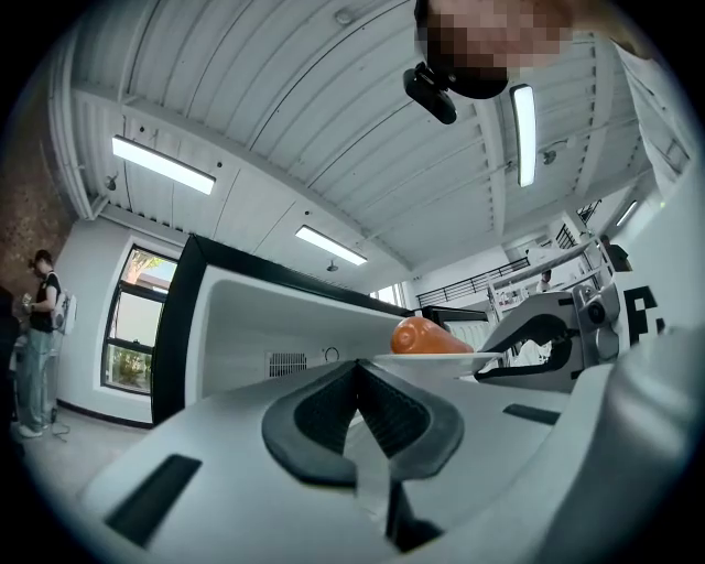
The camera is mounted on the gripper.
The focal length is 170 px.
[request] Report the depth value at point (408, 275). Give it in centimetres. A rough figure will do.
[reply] 365 cm
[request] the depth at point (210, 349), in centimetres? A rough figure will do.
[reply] 21 cm
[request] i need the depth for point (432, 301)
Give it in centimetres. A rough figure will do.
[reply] 669 cm
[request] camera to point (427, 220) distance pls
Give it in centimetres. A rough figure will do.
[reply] 233 cm
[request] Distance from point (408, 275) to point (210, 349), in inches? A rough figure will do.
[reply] 147 in
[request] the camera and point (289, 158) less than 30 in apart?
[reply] no
